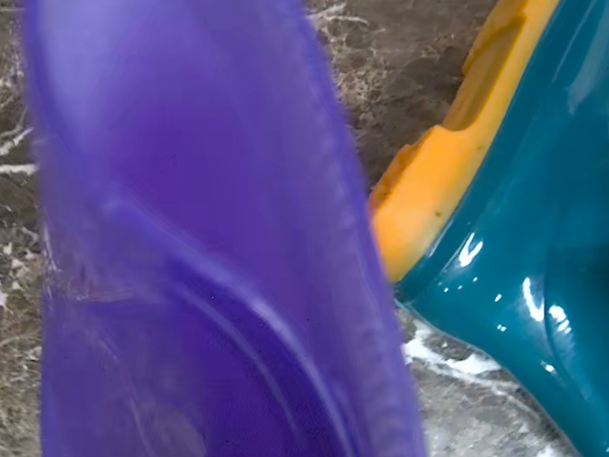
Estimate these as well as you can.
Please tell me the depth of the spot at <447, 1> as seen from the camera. 34.3 cm
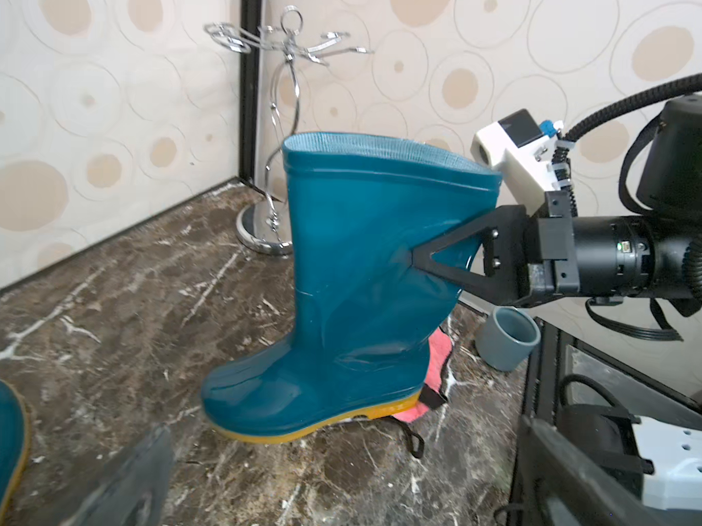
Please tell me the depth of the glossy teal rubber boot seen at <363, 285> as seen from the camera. 26.2 cm
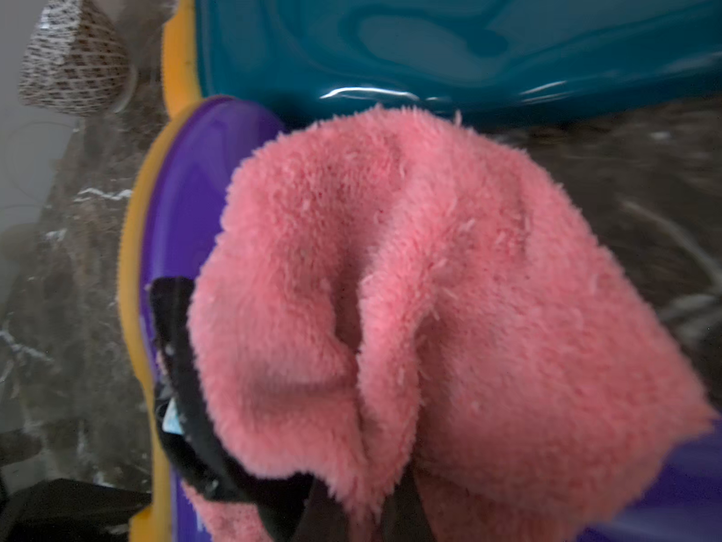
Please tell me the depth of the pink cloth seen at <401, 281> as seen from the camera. 7.1 cm
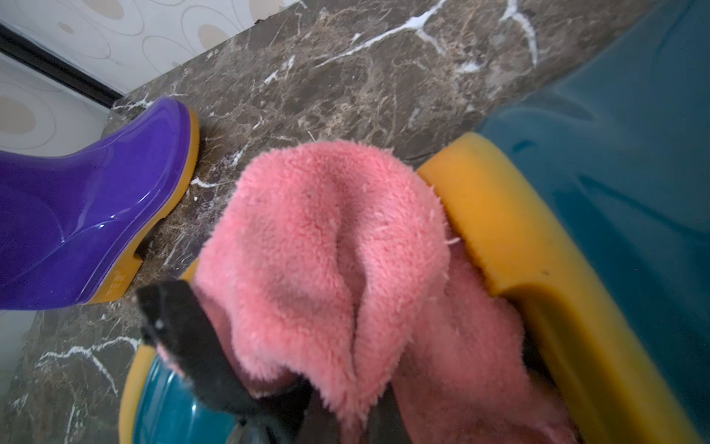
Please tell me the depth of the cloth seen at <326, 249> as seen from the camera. 7.4 cm
